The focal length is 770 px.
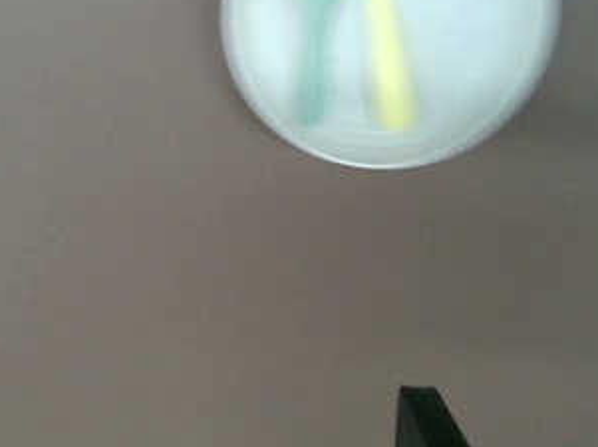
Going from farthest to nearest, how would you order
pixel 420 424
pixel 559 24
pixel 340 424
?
pixel 340 424 > pixel 559 24 > pixel 420 424

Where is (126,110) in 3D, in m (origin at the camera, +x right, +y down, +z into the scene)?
(-0.120, -0.078, 0.521)

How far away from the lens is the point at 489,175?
0.544 meters

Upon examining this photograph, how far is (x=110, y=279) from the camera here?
577 mm

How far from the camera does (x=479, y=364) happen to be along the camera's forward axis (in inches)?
23.91

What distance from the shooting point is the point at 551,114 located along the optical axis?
525mm

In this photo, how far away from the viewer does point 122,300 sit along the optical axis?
58.5 cm

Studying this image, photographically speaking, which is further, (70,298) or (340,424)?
(340,424)

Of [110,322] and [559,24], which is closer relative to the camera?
[559,24]

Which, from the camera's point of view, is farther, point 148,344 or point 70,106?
point 148,344

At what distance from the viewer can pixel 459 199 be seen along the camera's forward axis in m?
0.551

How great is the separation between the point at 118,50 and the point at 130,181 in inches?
3.77

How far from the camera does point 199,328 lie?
595 millimetres

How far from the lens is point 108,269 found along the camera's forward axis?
574 millimetres

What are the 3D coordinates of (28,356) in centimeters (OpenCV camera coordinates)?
(-21.5, 10.6, 60.7)

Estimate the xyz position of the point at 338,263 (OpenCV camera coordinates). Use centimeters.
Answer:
(2.7, 2.8, 57.2)

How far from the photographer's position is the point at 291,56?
1.656ft

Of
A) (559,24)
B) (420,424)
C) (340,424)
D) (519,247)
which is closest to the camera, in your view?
(420,424)

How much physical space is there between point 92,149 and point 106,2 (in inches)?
4.15

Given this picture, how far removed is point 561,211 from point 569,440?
0.636 ft

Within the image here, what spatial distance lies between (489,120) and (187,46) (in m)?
0.205

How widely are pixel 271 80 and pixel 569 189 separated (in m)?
0.218

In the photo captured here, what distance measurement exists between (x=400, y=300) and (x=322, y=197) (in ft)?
0.327
